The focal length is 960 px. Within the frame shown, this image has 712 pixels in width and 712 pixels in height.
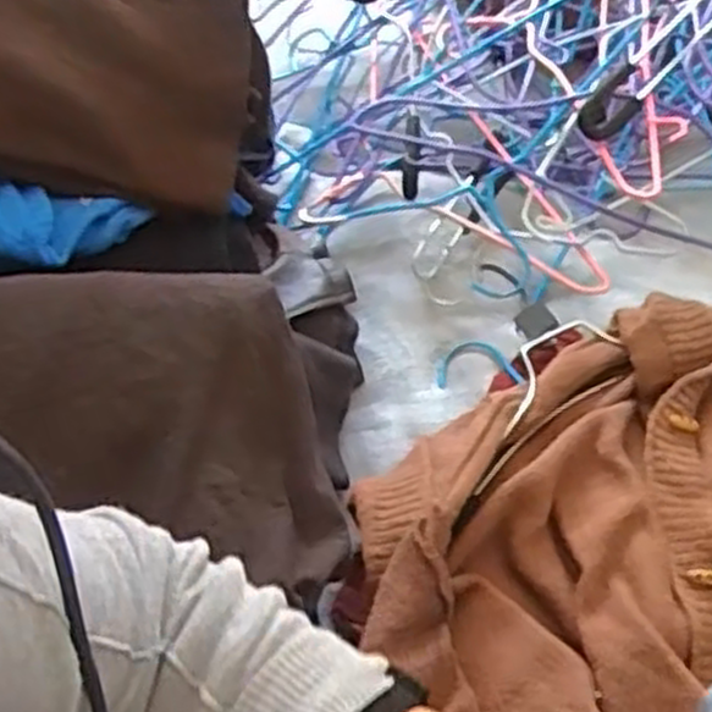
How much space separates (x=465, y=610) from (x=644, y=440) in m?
0.19

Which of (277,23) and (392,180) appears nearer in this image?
(392,180)

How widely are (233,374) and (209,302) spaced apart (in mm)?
53

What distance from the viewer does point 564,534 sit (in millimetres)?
656

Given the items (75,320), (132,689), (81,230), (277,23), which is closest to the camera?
(132,689)

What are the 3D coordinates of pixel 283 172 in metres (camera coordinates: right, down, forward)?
(-0.066, -0.171, 0.909)

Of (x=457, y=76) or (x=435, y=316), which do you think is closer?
(x=435, y=316)

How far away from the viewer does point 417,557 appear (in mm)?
609

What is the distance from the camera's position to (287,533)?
62.2 centimetres

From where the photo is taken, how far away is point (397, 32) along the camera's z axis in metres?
0.95

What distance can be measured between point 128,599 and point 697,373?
19.28 inches

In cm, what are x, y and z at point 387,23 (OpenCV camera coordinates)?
(3.3, -33.3, 96.5)

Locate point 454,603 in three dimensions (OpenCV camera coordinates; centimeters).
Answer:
(6.5, 16.2, 62.5)

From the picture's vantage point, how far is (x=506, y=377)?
2.550ft

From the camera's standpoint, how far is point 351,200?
2.898 ft

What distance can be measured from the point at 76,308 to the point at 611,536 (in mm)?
386

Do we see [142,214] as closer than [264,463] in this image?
No

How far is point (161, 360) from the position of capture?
0.62m

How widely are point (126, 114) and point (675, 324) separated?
1.396ft

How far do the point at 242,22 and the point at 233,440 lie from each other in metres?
0.31

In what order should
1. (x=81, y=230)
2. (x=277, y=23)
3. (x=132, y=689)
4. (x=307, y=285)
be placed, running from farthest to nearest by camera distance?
(x=277, y=23) > (x=307, y=285) > (x=81, y=230) > (x=132, y=689)

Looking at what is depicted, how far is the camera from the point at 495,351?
81.2 centimetres

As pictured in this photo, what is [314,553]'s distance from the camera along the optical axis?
61.9 cm
